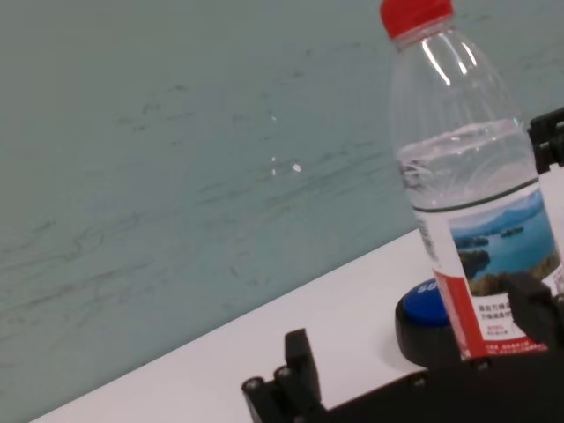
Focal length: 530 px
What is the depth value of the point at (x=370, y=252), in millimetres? 612
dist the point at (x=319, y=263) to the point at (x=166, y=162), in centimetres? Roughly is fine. 20
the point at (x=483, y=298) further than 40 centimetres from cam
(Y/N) N
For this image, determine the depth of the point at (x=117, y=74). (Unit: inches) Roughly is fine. 20
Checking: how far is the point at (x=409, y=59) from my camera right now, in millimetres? 252
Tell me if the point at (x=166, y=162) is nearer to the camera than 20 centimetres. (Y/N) N
